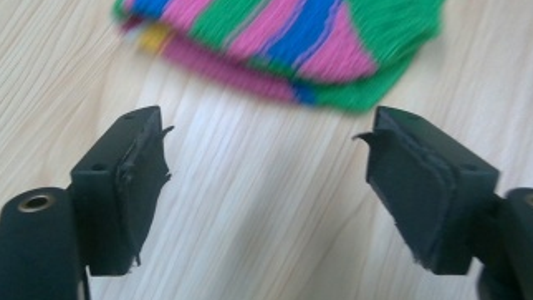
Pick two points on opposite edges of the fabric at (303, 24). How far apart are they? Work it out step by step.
True size ≈ 14.5 cm
Edges: (124, 24), (439, 24)
Apparent size = 439 − 124 = 315 px
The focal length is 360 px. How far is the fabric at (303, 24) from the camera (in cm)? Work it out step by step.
Depth = focal length × true size / apparent size = 360 × 14.5 / 315 = 16.6 cm
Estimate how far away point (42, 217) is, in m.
0.067
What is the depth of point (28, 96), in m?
0.180
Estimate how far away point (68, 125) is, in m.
0.168
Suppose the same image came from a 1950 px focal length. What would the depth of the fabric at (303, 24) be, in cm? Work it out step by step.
Depth = focal length × true size / apparent size = 1950 × 14.5 / 315 = 89.8 cm
